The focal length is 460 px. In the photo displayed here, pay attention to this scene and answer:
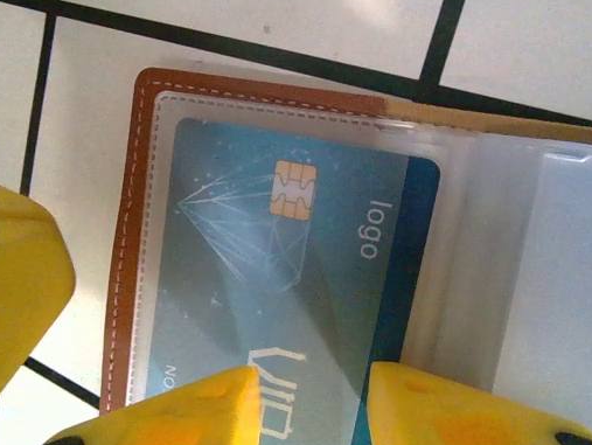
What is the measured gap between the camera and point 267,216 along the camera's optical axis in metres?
0.09

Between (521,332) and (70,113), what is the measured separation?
117mm

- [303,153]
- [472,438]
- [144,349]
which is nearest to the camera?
[472,438]

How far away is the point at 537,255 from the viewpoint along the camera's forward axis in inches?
2.94

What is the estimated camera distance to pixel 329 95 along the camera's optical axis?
0.09 metres

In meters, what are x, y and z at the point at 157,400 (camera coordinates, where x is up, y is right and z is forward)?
(-0.029, -0.023, 0.076)

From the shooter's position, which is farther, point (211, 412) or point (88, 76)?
point (88, 76)

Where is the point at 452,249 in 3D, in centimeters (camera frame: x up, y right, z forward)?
(-0.5, 2.8, 8.0)

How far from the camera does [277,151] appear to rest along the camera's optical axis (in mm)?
92

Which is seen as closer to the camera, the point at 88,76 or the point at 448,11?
the point at 448,11

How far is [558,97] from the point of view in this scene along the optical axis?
0.258 ft

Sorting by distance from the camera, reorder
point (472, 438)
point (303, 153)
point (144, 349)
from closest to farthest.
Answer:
point (472, 438)
point (303, 153)
point (144, 349)

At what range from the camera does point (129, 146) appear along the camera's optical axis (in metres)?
0.11

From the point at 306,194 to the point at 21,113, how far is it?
0.09m

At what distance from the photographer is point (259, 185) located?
9.4 cm

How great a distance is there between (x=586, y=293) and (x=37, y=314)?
3.45 inches

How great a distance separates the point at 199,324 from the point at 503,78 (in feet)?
0.26

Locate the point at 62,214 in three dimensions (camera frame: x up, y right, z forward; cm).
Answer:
(0.2, -6.3, 12.6)

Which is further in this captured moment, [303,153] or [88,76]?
[88,76]

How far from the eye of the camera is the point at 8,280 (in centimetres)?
6.7

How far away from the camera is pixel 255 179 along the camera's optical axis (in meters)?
0.09

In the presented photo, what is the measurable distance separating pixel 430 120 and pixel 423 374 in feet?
0.15

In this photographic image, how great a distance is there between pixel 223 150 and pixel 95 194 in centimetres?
4.5
